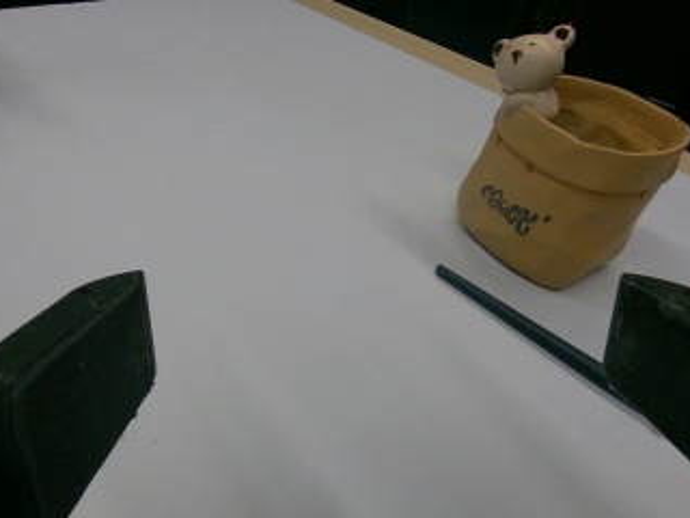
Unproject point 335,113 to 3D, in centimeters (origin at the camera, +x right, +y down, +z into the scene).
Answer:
(-0.8, -11.2, 35.9)

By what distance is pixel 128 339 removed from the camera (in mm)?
72

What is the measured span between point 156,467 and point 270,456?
0.123 feet

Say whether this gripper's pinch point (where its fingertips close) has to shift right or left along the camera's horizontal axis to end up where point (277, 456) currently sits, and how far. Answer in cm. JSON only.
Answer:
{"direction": "left", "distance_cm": 3.0}

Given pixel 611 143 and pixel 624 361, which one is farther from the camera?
pixel 611 143

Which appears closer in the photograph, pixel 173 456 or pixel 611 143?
pixel 173 456

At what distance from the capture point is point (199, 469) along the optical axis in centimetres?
15.5

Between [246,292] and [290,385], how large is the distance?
0.176ft

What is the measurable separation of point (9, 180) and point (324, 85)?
0.242 m

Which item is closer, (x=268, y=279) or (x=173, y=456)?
(x=173, y=456)

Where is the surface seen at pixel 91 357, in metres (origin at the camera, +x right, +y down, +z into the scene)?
(-0.034, 0.013, 0.063)

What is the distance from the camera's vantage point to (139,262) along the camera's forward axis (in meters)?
0.224

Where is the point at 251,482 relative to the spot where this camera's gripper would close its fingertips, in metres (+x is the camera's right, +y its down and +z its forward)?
(-0.038, 0.067, 0.040)

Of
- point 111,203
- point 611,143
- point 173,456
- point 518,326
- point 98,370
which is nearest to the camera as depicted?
point 98,370

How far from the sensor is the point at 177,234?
0.791ft

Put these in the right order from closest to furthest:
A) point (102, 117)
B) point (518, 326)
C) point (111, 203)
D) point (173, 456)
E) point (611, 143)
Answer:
point (173, 456) → point (518, 326) → point (611, 143) → point (111, 203) → point (102, 117)

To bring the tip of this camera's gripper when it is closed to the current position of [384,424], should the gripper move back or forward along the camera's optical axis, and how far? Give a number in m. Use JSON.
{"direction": "forward", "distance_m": 0.059}

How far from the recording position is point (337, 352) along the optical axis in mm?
194

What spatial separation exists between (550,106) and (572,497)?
0.502 ft

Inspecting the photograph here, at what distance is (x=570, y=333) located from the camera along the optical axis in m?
0.211

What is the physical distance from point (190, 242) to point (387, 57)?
0.314m

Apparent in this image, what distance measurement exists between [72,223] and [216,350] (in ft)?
0.387

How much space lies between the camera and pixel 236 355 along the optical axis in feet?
0.620

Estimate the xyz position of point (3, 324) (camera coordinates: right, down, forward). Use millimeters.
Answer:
(-142, 27, 191)

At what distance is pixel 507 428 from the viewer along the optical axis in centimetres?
17.4

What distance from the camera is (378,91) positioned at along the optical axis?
0.394m

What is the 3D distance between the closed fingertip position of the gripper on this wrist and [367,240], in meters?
0.137
